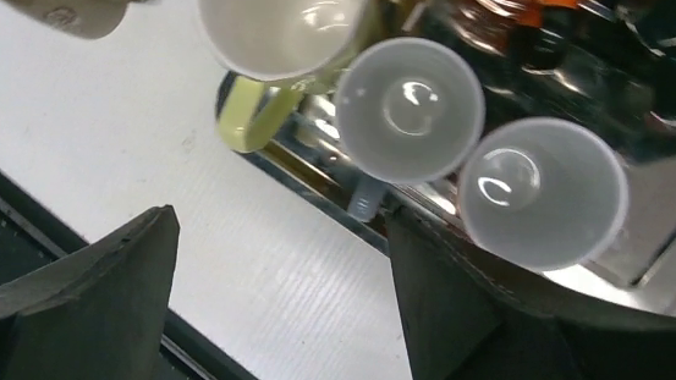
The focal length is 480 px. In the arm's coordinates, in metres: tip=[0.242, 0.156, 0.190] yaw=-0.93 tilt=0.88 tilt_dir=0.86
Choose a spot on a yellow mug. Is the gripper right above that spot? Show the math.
Yellow mug: pixel (286, 5)
Going straight down, the gripper lands at: (352, 180)
Offset right in the image ≈ -0.034 m
Offset up in the image ≈ 0.108 m
Image right, in the arm's axes = (cos(yaw), sin(yaw)) = (cos(-0.93), sin(-0.93)) = (0.598, -0.802)
Image up, in the arm's axes = (-sin(yaw), cos(yaw)) = (0.802, 0.598)
Move = offset right * image right + offset up * image up = -0.034 * (0.598, -0.802) + 0.108 * (0.802, 0.598) = (0.066, 0.092) m
Goal = tip + move = (0.242, 0.156) + (0.066, 0.092) = (0.308, 0.248) m
Length of the move = sqrt(0.066^2 + 0.092^2) = 0.113 m
Lined up (within 0.02 m)? 0.113 >= 0.02, so no
